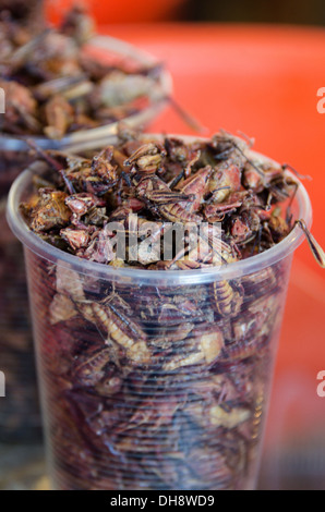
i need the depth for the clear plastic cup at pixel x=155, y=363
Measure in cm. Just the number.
23.7
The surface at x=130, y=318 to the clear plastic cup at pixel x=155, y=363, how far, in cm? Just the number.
1.4
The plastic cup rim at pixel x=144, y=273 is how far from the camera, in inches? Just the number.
8.8
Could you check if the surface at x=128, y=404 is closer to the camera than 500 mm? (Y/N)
Y
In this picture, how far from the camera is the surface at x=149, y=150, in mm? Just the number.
242
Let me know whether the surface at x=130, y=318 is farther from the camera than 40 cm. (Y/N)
N
